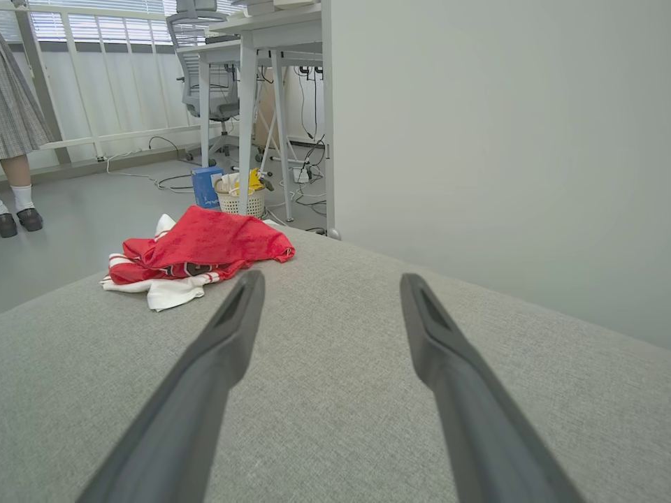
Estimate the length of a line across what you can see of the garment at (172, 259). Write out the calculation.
True size: about 21.7 cm
Edge pixels: (103, 288), (262, 222)
Apparent size = sqrt((262 - 103)^2 + (288 - 222)^2) = 172 px
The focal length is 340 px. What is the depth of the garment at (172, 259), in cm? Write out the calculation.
Distance = focal length * true size / apparent size = 340 * 21.7 / 172 = 42.9 cm
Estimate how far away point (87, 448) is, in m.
0.24
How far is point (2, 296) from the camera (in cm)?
115.1
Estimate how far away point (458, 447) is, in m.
0.06
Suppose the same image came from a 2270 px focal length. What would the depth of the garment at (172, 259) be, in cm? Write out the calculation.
Distance = focal length * true size / apparent size = 2270 * 21.7 / 172 = 286.4 cm
